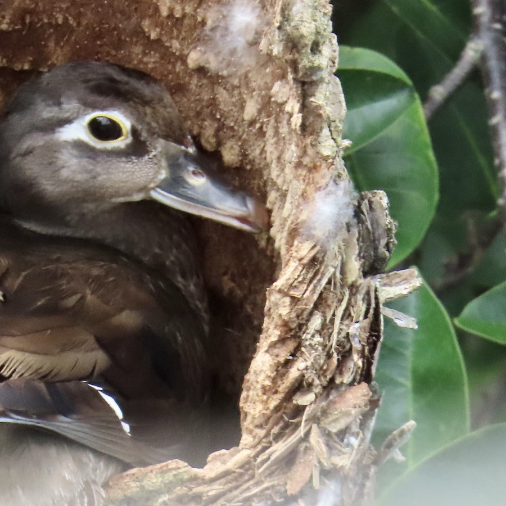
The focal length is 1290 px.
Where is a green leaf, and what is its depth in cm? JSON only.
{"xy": [388, 143], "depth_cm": 43.1}
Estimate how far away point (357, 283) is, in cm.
36.7
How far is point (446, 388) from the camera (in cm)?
40.9
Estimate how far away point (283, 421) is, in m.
0.360
